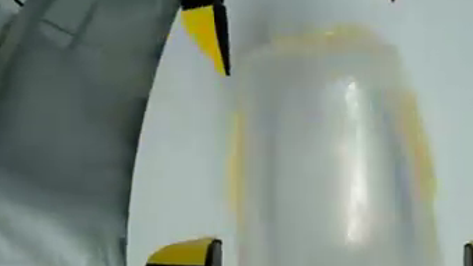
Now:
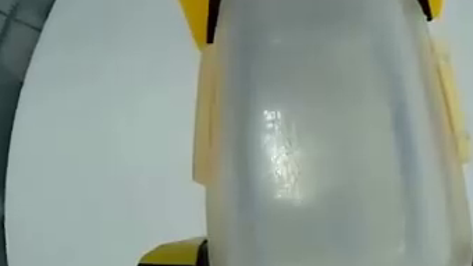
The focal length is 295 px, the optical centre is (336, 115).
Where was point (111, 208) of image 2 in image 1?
[286, 43]
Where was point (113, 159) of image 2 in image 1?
[287, 20]
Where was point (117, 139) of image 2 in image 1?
[289, 11]
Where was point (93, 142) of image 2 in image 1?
[268, 15]
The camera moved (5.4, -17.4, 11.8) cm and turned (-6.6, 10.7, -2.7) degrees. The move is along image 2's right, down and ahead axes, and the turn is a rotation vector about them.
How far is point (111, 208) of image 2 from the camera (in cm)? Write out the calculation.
Match in image 1: (286, 43)
Lens distortion: too large to triangulate
Depth by eye ≈ 15.2 cm
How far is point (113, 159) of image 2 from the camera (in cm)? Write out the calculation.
Match in image 1: (287, 20)
Lens distortion: too large to triangulate
Depth by eye ≈ 16.3 cm
